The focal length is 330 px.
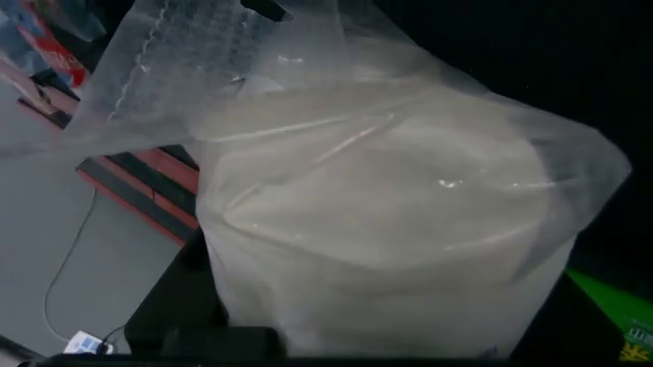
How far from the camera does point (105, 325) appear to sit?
130.7 cm

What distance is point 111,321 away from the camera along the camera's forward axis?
1.31 m

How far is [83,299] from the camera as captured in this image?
129.2cm
